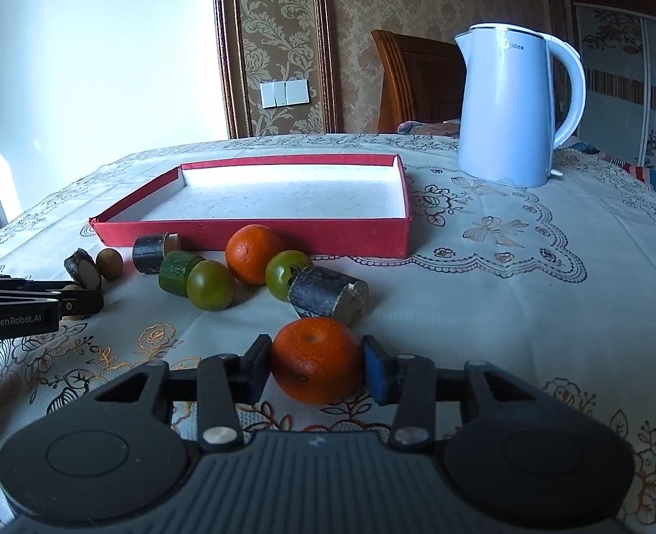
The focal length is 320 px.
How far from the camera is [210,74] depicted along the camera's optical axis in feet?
2.942

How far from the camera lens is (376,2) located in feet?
3.421

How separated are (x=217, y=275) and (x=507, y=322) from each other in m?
0.189

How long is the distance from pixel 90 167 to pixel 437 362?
1198mm

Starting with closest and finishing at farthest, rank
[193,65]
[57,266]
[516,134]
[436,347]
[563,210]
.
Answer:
1. [436,347]
2. [57,266]
3. [563,210]
4. [516,134]
5. [193,65]

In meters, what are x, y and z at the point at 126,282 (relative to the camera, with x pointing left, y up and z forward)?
(0.173, -0.014, 0.244)

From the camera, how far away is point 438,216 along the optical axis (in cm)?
32.0

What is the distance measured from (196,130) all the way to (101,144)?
0.348m

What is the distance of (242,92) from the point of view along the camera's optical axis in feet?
3.111

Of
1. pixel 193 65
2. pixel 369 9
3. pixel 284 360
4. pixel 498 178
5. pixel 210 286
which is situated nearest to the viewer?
pixel 284 360

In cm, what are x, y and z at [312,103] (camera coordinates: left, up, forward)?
(5.2, 59.9, 109.3)

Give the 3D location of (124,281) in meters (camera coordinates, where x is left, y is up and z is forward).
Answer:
(0.177, -0.014, 0.246)

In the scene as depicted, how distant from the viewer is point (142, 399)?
0.211 ft

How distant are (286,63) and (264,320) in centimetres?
107.7

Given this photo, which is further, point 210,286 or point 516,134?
point 516,134

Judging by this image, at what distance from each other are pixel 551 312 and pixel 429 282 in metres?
0.093

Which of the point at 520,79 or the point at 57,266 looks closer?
the point at 57,266

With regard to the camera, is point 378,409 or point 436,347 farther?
point 436,347

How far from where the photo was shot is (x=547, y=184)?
1.323 feet

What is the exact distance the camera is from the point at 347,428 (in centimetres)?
12.9

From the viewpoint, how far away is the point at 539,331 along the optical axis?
0.171 m

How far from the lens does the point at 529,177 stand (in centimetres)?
39.2

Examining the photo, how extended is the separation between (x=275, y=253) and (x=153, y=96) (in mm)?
1015
